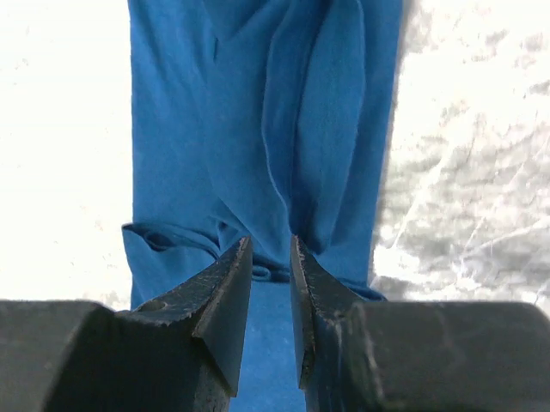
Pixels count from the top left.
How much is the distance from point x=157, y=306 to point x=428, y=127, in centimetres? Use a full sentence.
As the crow flies, point x=157, y=306 to point x=428, y=127 is 16.9 centimetres.
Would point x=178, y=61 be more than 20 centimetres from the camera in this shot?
Yes.
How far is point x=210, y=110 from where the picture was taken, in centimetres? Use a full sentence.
From the lens, point x=210, y=110 is about 20.2 centimetres away.
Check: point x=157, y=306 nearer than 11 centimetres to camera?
Yes.
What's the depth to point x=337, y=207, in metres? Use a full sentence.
Seen from the camera, point x=337, y=207 lies at a depth of 0.196 metres.
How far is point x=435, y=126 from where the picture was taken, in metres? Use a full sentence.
The depth of point x=435, y=126 is 0.185 metres.
